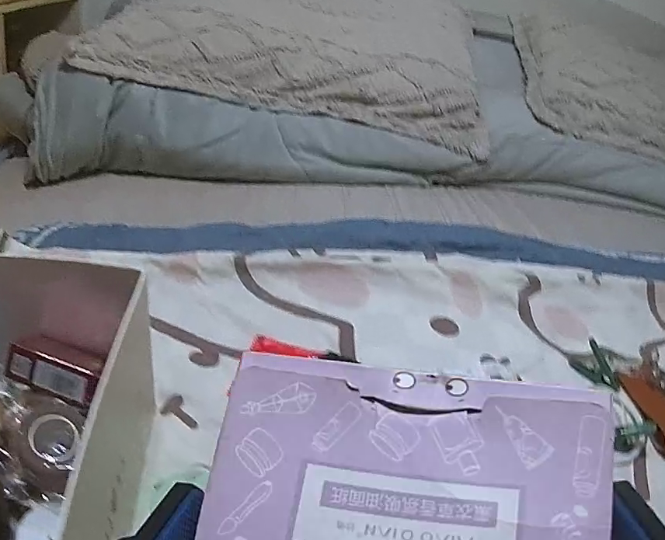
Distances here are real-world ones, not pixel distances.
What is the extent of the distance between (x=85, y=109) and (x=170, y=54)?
0.15 metres

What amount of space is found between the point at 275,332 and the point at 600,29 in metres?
1.14

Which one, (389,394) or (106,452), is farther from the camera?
(106,452)

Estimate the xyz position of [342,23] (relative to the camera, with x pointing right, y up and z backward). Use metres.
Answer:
(0.005, 0.446, -0.784)

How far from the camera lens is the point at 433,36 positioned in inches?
31.45

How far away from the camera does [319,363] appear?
0.380 feet

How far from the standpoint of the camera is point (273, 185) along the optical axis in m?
0.68

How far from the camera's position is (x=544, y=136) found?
0.74 meters

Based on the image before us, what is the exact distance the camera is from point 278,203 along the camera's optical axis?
2.085 ft

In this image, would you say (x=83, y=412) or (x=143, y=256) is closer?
(x=83, y=412)

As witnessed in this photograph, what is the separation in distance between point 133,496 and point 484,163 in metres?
0.67

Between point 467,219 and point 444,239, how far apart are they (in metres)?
0.15

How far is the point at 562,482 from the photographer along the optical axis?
89 millimetres

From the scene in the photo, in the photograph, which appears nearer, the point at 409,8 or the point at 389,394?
the point at 389,394

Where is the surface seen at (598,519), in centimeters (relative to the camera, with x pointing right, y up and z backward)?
(5.7, -5.3, -8.1)

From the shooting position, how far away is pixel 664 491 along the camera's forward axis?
10.32 inches

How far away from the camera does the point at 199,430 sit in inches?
12.21
